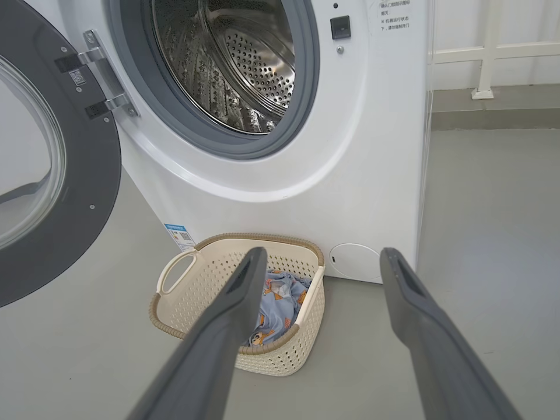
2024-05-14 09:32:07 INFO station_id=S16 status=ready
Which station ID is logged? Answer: The logged station ID is S16.
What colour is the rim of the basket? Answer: The basket's rim is brown.
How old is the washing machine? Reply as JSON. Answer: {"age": null, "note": "can't tell from the photo"}
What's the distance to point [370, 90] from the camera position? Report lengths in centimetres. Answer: 32.1 centimeters
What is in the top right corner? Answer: It is a white railing.
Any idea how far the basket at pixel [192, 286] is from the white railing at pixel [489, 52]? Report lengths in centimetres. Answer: 108.0 centimeters
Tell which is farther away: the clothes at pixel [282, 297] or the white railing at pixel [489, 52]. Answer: The white railing
